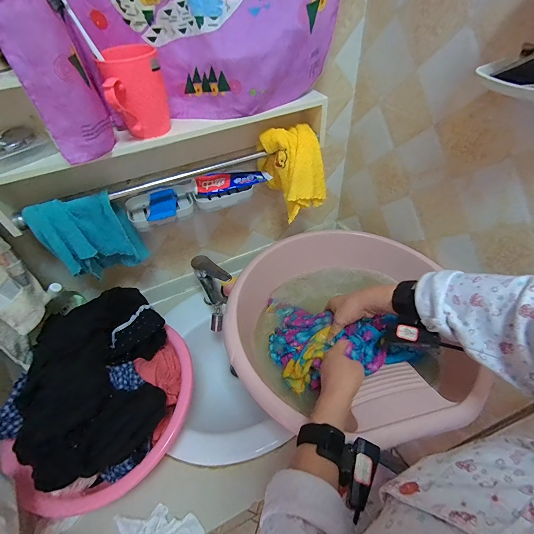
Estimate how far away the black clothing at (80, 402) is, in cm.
52.9
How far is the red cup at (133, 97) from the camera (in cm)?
43.5
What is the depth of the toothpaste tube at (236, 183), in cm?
62.4
